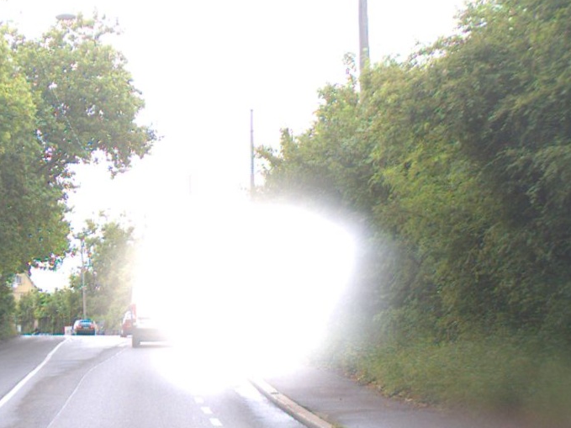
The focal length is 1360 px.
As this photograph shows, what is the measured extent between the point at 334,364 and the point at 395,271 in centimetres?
261

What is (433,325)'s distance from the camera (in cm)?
2448

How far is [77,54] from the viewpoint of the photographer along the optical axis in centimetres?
6550

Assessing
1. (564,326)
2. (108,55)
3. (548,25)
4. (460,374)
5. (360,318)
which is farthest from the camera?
(108,55)

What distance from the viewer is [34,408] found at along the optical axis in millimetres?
20101

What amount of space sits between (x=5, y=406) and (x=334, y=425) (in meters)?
6.48

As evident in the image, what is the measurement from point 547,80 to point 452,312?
1160 cm

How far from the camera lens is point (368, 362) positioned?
25622 millimetres

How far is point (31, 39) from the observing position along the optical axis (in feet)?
208

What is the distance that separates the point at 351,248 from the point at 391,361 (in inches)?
296

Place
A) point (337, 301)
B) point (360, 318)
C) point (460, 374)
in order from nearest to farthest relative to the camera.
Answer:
point (460, 374) < point (360, 318) < point (337, 301)

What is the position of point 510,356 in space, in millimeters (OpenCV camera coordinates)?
(2756, 1676, 17005)

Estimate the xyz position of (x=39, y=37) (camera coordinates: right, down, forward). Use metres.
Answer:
(-12.64, -8.64, 69.34)

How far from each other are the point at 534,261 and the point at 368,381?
856 cm

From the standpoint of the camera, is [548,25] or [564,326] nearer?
[548,25]

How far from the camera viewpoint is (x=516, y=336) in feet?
58.1

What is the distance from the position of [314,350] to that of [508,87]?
16666 mm

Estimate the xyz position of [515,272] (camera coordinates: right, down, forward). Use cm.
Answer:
(279, 70, 1689)

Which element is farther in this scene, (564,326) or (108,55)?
(108,55)

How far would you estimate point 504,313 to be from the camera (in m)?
18.3

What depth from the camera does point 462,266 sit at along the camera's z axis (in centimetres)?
1975

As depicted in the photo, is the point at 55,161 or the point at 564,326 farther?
the point at 55,161

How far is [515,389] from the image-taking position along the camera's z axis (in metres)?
15.5
